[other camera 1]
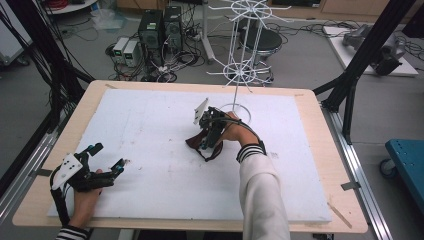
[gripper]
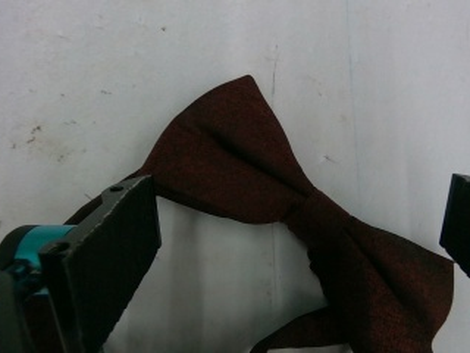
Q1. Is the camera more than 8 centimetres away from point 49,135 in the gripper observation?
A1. Yes

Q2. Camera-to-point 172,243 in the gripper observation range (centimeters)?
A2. Point 172,243 in the gripper observation sits about 11.6 centimetres away.

